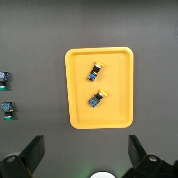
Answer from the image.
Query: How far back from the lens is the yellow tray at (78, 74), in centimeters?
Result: About 59.8 cm from the camera.
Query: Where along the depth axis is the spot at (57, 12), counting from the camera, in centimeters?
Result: Somewhere near 55.9 cm.
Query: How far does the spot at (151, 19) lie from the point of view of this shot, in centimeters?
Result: It's 54.0 cm away.
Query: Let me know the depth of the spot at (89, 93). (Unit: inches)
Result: 24.0 in, roughly.
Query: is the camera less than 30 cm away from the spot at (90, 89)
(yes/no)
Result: no
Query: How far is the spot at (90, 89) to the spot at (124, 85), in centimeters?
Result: Around 14.2 cm, point to point.
